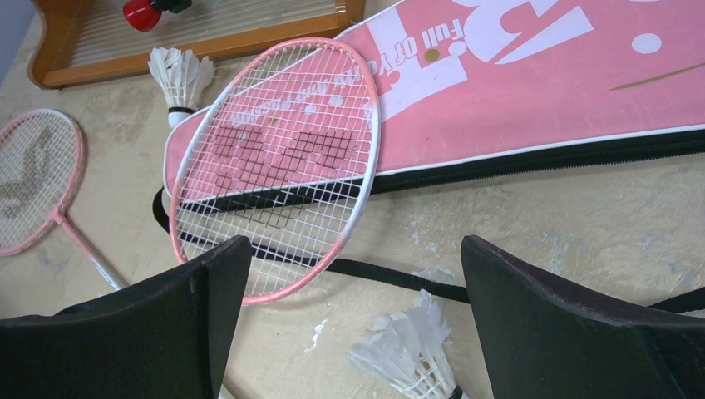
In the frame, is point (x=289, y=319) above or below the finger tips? Point (x=289, y=319) appears below the finger tips in the frame.
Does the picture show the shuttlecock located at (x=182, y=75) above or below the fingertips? The shuttlecock located at (x=182, y=75) appears above the fingertips in the picture.
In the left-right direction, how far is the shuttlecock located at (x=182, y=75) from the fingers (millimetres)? 182 millimetres left.
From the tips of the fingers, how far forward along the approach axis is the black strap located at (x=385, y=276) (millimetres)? 44 millimetres.
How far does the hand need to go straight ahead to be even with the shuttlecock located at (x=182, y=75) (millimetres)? That'd be 257 millimetres.
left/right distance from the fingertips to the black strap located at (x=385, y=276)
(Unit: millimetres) Roughly 21 millimetres right for the black strap located at (x=385, y=276).
